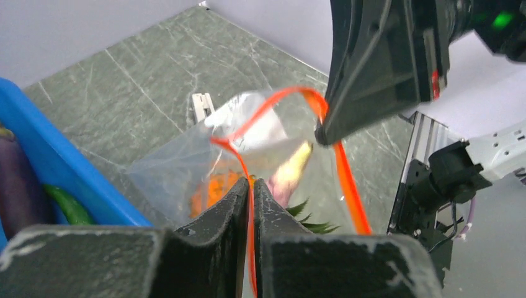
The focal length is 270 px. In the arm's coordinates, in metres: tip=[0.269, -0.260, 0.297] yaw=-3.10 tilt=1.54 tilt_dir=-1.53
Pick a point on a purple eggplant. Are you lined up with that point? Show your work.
Purple eggplant: pixel (26, 208)
Where the gripper would land, going straight down: (214, 284)
Error right in the picture ~ -0.247 m
Error up in the picture ~ 0.063 m
Picture right, in the arm's axes = (cos(yaw), sin(yaw)) = (cos(-3.10), sin(-3.10)) = (-0.999, -0.042)
Picture up, in the arm's axes = (-sin(yaw), cos(yaw)) = (0.042, -0.999)
Move = error right * picture right + error up * picture up = -0.247 * (-0.999, -0.042) + 0.063 * (0.042, -0.999) = (0.249, -0.053) m
New position = tip + move = (0.269, -0.260) + (0.249, -0.053) = (0.518, -0.313) m
Distance to move = sqrt(0.249**2 + (-0.053)**2) = 0.255 m
Lined up (within 0.02 m)? 0.255 >= 0.02, so no
